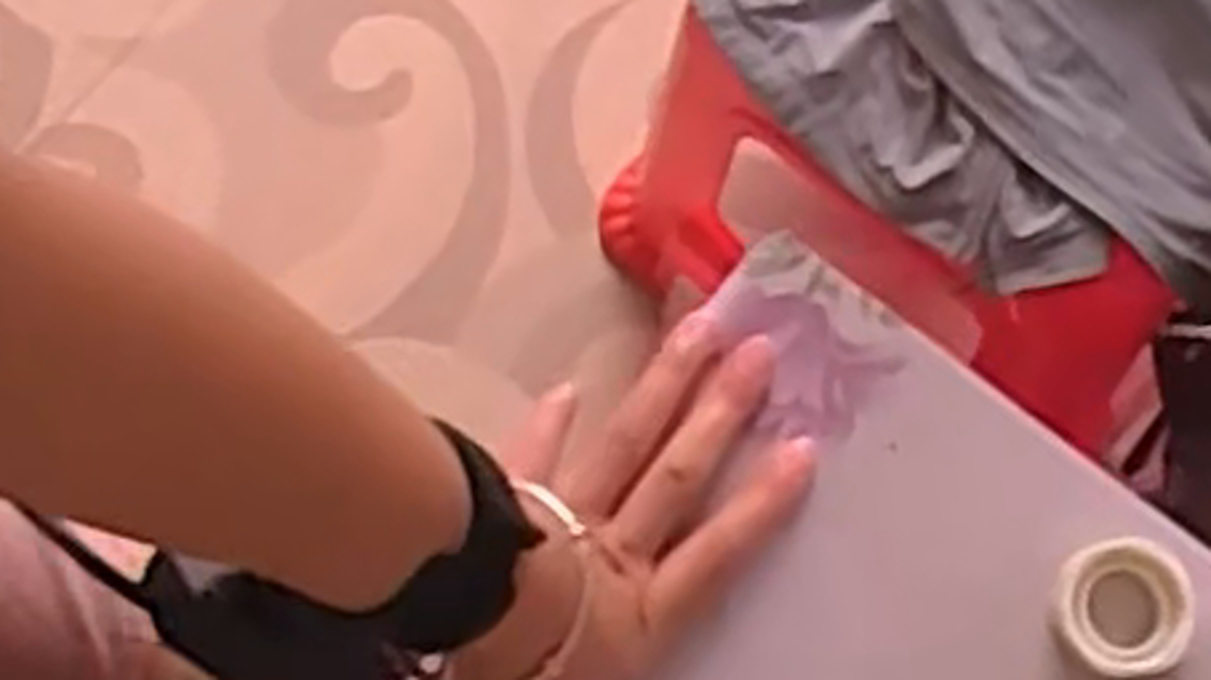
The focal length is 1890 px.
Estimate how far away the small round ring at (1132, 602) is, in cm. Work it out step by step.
Edges: (1125, 536), (1125, 679)
True size ≈ 4.8 cm
Size in the image = 679 - 536 = 143 px
Distance from the camera = focal length × true size / size in the image = 1890 × 4.8 / 143 = 63.4 cm
